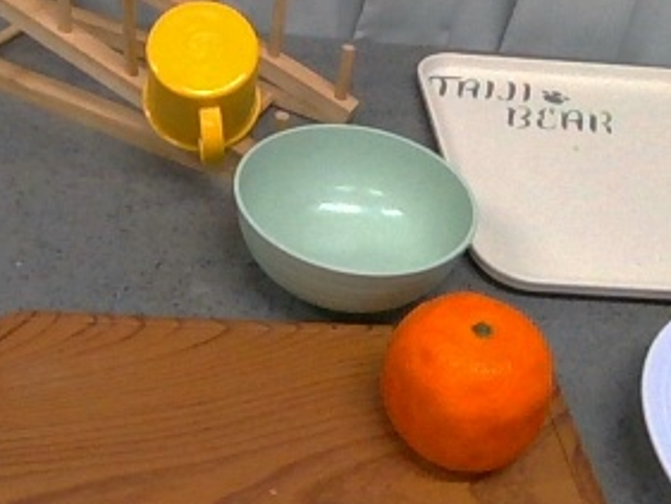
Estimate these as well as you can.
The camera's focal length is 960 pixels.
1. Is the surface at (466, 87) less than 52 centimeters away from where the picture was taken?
no
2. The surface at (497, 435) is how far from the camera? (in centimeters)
42.8 centimeters
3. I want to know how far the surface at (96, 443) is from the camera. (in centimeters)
43.8 centimeters
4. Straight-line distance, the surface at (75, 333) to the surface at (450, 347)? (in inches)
7.6 inches
